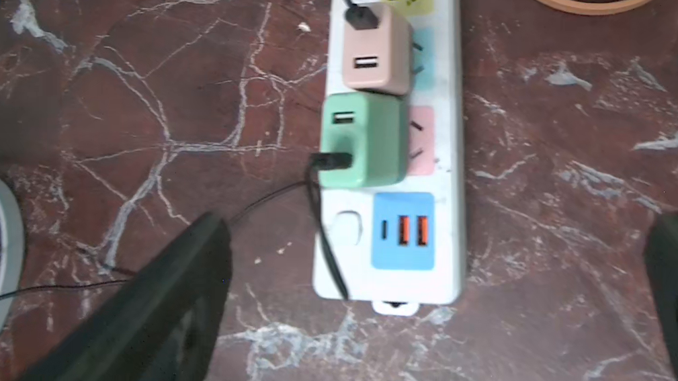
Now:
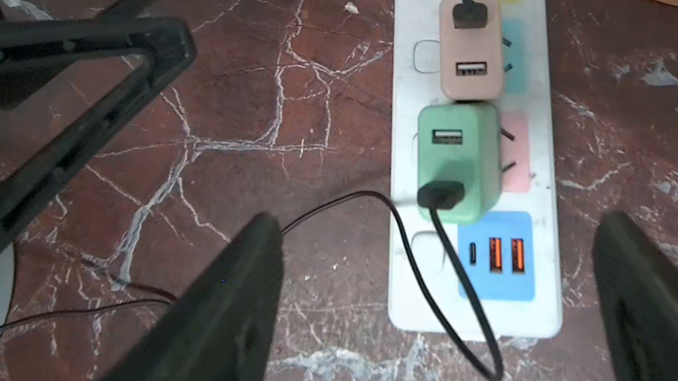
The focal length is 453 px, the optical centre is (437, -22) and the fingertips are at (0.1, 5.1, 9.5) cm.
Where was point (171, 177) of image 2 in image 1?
[152, 175]
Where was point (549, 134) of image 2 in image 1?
[454, 125]
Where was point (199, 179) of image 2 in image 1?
[174, 176]
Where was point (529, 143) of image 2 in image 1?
[434, 133]
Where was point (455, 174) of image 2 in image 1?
[346, 147]
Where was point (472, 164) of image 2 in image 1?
[360, 139]
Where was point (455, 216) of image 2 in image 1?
[345, 183]
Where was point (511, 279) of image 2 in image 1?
[415, 251]
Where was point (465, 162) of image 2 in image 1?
[354, 138]
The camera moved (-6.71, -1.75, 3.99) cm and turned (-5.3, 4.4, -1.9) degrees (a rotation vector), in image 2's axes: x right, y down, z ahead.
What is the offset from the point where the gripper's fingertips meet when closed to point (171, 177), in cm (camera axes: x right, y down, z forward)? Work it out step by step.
Same point in image 1: (152, 175)
Lens distortion: small
With the camera's turn undone = (152, 175) rotated by (5.3, -4.4, 1.9) degrees = (106, 126)
Disparity in x = 106 − 171 = -65 px
Pixels from centre = 106 − 437 = -331 px
Depth = (focal length × move right − pixels from centre × move ahead) / disparity = (453 × (-6.71) − (-331) × 3.99) / (-65) = (-3039.63 − (-1320.69)) / (-65) = -1718.94 / (-65) = 26.4 cm
Right of the camera ≈ -15.5 cm
Down from the camera ≈ 10.8 cm
From the fingertips = (right, down, depth) − fingertips = (-15.5, 10.8, 26.4) − (0.1, 5.1, 9.5) = (-15.6, 5.7, 16.9) cm
Between the fingers? no
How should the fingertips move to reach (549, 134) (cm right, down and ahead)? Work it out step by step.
Same point in image 1: (454, 125)
Lens distortion: small
With the camera's turn undone = (454, 125) rotated by (5.3, -4.4, 1.9) degrees = (415, 80)
Disparity in x = 415 − 549 = -134 px
Pixels from centre = 415 − 437 = -22 px
Depth = (focal length × move right − pixels from centre × move ahead) / disparity = (453 × (-6.71) − (-22) × 3.99) / (-134) = (-3039.63 − (-87.78)) / (-134) = -2951.85 / (-134) = 22.0 cm
Right of the camera ≈ 5.5 cm
Down from the camera ≈ 7.0 cm
From the fingertips = (right, down, depth) − fingertips = (5.5, 7.0, 22.0) − (0.1, 5.1, 9.5) = (5.4, 1.9, 12.5) cm
Between the fingers? no
